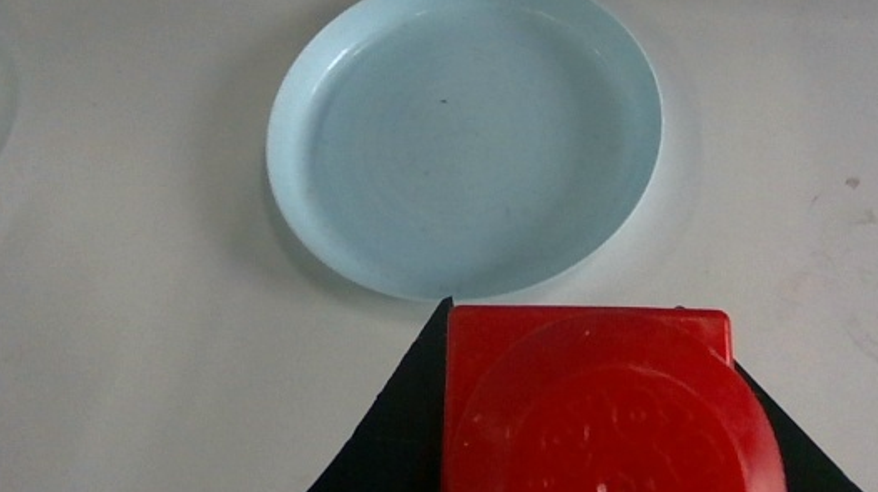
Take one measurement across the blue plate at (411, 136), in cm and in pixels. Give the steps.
Actual size ≈ 18.0 cm
Opposite edges: (266, 144), (662, 124)
Apparent size = √((662 − 266)² + (144 − 124)²) = 397 px
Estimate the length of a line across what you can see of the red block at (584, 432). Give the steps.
Actual size ≈ 3.3 cm
Opposite edges: (443, 432), (773, 432)
Apparent size = 773 − 443 = 330 px
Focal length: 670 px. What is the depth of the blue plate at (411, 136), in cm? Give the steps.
Distance from the camera = focal length × actual size / apparent size = 670 × 18.0 / 397 = 30.4 cm
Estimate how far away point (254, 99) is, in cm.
34.6
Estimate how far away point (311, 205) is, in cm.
30.3
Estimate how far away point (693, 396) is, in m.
0.062
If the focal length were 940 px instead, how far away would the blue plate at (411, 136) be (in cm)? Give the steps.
Distance from the camera = focal length × actual size / apparent size = 940 × 18.0 / 397 = 42.6 cm
